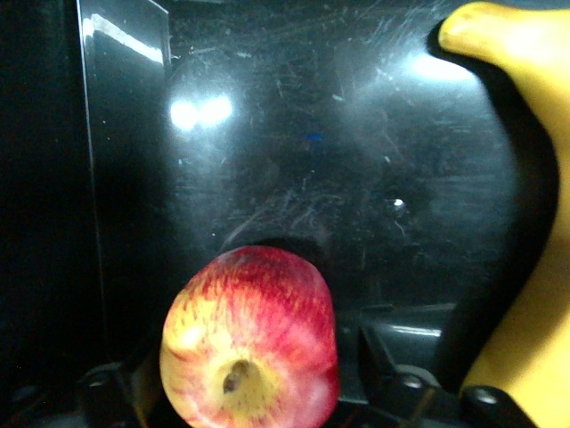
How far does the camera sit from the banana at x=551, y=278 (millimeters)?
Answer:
137
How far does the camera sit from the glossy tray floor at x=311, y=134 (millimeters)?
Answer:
154
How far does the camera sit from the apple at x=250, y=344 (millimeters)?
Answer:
109
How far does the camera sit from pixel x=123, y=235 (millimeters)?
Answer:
178
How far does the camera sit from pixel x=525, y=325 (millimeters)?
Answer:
141
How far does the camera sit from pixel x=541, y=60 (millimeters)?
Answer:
117
